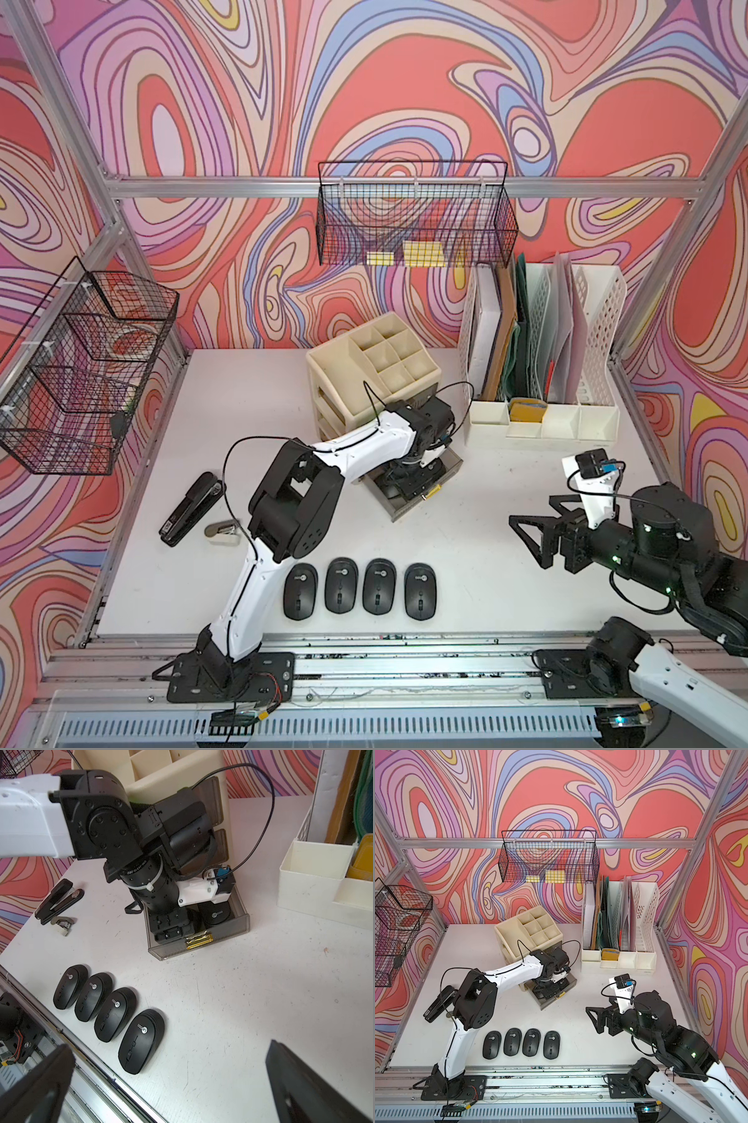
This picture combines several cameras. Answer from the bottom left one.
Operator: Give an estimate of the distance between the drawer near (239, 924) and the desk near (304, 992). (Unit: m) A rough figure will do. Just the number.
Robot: 0.14
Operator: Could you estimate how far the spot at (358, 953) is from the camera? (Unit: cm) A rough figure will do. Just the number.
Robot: 35
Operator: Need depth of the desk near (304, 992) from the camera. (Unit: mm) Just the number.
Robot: 343
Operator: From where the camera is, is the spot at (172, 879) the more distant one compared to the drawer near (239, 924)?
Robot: No
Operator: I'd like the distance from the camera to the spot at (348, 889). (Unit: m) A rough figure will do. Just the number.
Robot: 0.35
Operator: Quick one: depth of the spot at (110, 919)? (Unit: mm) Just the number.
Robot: 538
